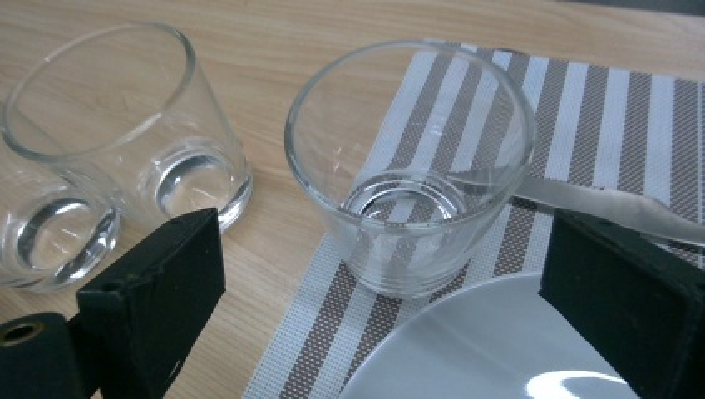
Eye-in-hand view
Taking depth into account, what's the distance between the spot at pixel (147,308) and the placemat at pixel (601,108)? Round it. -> Around 24 cm, point to point.
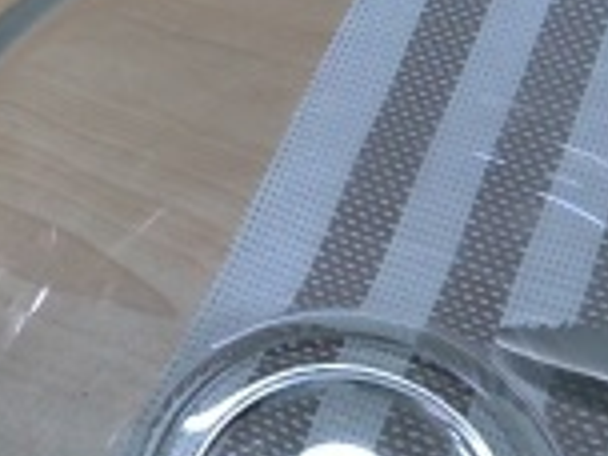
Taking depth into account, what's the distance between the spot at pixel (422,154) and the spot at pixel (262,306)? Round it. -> Around 4 cm, point to point.
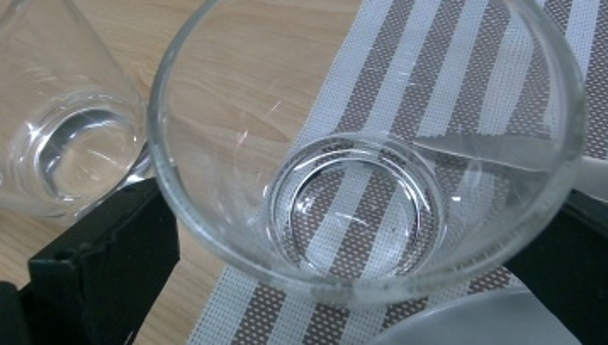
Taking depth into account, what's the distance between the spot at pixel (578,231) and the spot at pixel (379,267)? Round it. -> Around 7 cm, point to point.
